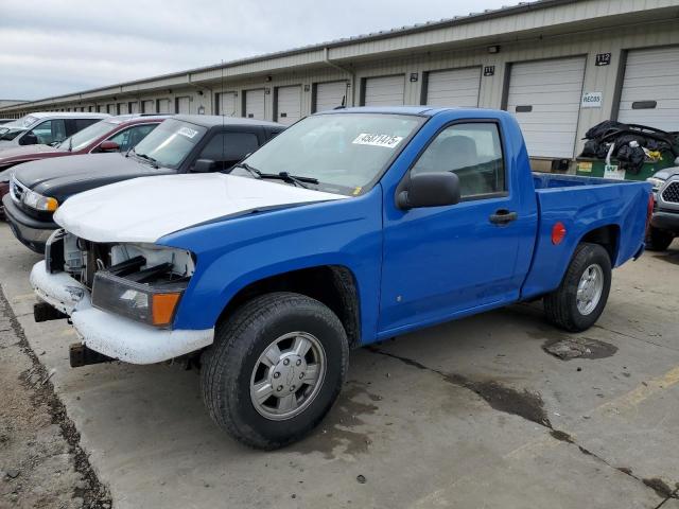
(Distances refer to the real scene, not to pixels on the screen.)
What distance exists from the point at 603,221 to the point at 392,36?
11.5 m

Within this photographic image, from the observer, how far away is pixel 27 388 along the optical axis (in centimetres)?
352

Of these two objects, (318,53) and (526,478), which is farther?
(318,53)

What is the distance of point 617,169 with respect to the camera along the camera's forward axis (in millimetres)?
9742

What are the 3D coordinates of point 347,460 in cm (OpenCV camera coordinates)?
(4, 107, 286)

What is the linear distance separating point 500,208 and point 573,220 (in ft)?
3.11

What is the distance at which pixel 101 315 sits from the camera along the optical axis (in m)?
2.73

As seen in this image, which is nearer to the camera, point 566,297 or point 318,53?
point 566,297

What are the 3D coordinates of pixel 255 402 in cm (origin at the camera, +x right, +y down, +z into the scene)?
(-42, 74, 276)

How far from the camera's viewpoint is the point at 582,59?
1167cm

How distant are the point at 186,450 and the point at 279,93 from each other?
1944cm

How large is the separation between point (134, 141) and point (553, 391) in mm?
6902

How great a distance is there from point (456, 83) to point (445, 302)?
11.9 meters

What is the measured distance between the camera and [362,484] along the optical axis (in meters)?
2.67

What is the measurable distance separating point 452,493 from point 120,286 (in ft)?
6.12

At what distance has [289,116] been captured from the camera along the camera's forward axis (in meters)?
20.4

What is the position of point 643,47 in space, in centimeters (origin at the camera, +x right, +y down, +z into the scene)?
(586, -400, 1060)

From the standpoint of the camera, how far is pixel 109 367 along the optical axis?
3.86 metres

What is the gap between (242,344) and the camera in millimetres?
2619

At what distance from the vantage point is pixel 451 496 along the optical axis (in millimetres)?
2598

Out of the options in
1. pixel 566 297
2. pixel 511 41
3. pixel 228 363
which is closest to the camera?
pixel 228 363

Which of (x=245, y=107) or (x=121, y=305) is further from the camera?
(x=245, y=107)

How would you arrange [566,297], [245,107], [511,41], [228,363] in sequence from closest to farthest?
1. [228,363]
2. [566,297]
3. [511,41]
4. [245,107]
